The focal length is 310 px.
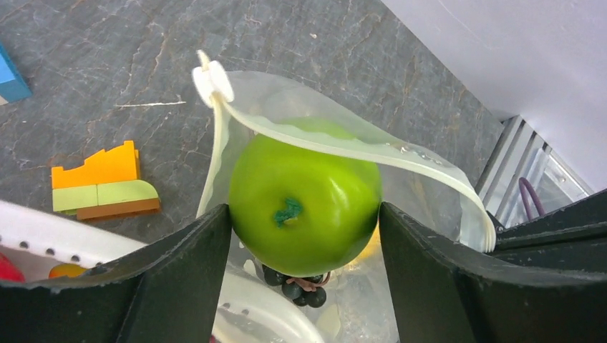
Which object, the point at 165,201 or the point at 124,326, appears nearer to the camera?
the point at 124,326

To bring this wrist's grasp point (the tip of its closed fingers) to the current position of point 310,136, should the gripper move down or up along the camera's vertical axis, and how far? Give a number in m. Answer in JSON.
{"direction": "up", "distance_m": 0.032}

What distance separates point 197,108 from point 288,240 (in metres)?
0.267

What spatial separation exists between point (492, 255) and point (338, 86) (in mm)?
332

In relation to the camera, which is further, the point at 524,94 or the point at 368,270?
the point at 524,94

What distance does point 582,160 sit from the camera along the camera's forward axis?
1.757ft

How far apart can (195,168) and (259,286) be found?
0.620 feet

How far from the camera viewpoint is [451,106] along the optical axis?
490 millimetres

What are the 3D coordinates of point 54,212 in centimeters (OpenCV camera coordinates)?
(-23.1, 3.7, 27.8)

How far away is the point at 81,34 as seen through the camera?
1.056 feet

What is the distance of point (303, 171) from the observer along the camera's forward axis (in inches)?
4.78

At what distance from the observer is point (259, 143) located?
5.15 inches

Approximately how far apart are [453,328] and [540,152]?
0.599 metres

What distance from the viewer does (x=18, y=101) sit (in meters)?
0.289

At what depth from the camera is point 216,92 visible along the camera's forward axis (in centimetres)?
11.8

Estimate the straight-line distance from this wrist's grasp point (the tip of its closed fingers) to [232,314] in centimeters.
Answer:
8.5

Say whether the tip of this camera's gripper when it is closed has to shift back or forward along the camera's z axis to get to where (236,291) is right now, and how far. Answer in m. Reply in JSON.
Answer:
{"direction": "forward", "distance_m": 0.028}

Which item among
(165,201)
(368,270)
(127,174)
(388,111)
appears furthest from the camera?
(388,111)

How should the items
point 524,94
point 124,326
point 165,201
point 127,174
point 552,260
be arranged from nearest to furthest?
point 124,326
point 552,260
point 127,174
point 165,201
point 524,94

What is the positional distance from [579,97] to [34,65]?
0.697 m

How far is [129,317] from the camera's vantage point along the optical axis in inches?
2.52

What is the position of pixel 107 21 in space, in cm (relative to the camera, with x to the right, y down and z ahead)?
(-22.0, -16.5, 33.4)

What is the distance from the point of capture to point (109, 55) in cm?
32.7

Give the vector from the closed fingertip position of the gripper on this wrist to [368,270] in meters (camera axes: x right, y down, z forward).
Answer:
(0.075, 0.100, 0.224)

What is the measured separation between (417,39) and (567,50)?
0.203 metres

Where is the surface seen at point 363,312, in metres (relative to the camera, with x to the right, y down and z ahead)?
(0.064, 0.163, 0.358)
